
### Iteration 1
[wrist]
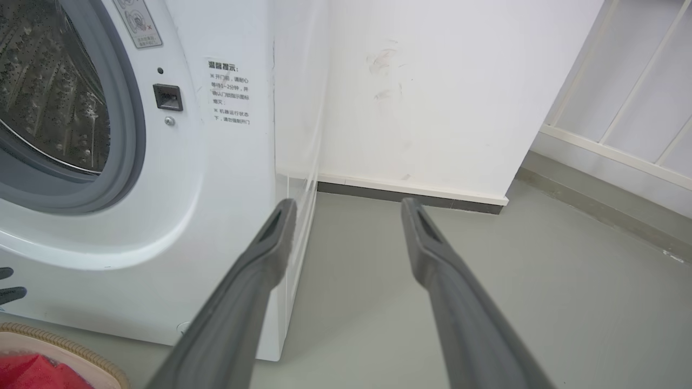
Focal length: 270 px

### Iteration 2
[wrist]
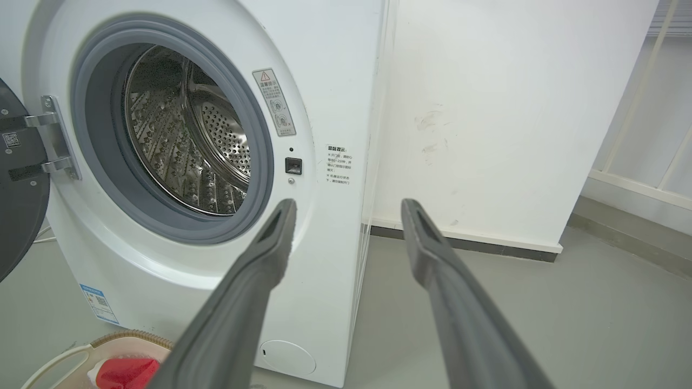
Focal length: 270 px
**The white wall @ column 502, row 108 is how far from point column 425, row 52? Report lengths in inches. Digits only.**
11.5

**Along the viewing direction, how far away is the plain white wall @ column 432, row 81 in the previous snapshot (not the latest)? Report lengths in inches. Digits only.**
30.1

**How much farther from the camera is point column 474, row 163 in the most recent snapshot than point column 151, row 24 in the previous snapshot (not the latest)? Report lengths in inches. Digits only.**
26.8

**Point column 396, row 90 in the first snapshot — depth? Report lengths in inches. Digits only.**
30.8

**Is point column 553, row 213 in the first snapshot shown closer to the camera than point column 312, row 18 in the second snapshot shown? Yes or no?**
no

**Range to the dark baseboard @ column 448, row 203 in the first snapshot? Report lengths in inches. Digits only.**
38.3

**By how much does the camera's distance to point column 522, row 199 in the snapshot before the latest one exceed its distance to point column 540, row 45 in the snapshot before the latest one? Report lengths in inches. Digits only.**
16.2

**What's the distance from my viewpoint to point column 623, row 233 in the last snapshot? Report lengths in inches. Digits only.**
42.3

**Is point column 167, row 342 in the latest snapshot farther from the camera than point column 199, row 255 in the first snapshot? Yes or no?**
yes

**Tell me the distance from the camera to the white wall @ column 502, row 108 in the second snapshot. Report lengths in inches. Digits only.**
31.7

